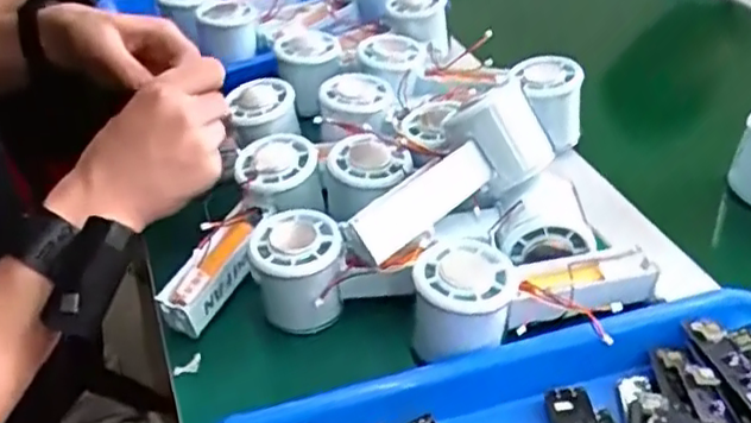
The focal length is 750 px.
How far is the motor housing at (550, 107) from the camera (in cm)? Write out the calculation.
Endpoints: (526, 59), (576, 145)
Real span ~ 7.9 cm
Span in pixels = sqrt((576 - 526)**2 + (145 - 59)**2) = 99 px
Depth = focal length * real span / span in pixels = 750 * 7.9 / 99 = 59.8 cm
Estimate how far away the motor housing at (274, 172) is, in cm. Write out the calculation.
Endpoints: (233, 173), (319, 173)
Real span ~ 6.1 cm
Span in pixels = 319 - 233 = 86 px
Depth = focal length * real span / span in pixels = 750 * 6.1 / 86 = 53.2 cm
